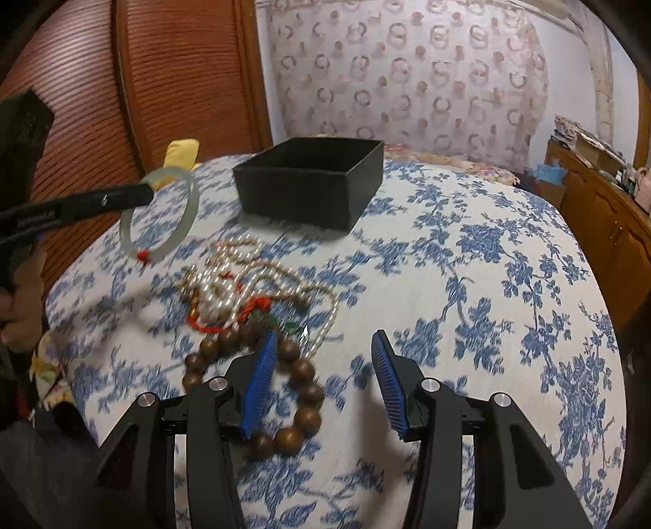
Q: distance from camera to pixel (270, 239) in centimeters?
A: Maybe 23.0 cm.
Q: Determine whether pixel (463, 154) or pixel (154, 128) is closer to the camera.
A: Going with pixel (154, 128).
Q: Depth reading at pixel (189, 124) in centimeters?
A: That's 81.7 cm.
Q: Which sits in front relative to the camera, pixel (154, 318) or pixel (509, 235)?
A: That's pixel (154, 318).
Q: Estimate the distance that separates pixel (270, 239) and pixel (484, 296). (Unit: centimeters)
A: 19.0 cm
